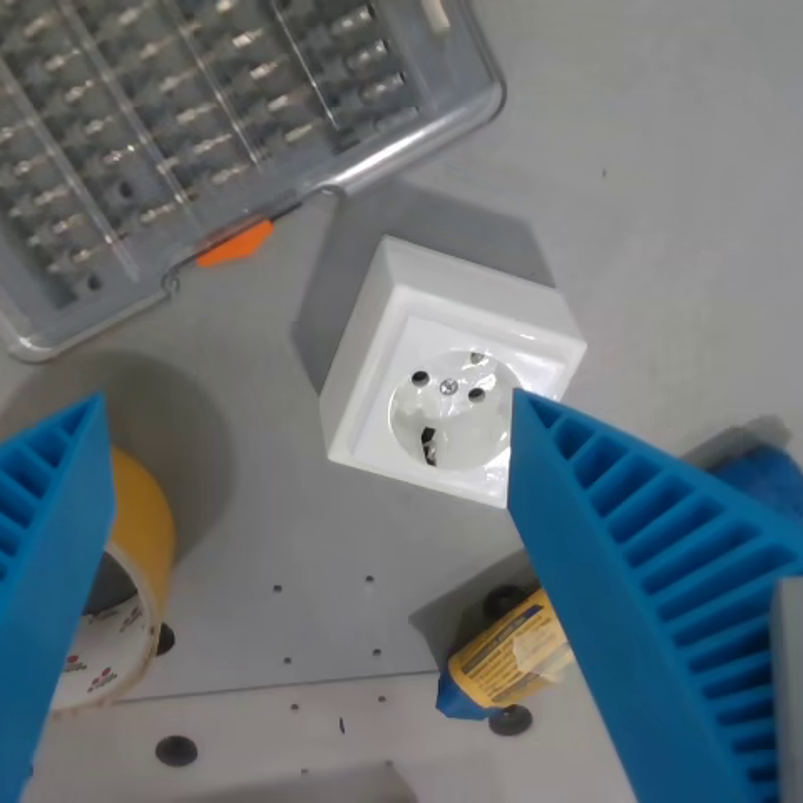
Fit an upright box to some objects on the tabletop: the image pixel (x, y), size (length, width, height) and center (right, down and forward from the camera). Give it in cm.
- white power socket: [434, 348], [6.3, 6.0, 5.2], [1.2, -1.2, 32.4] cm

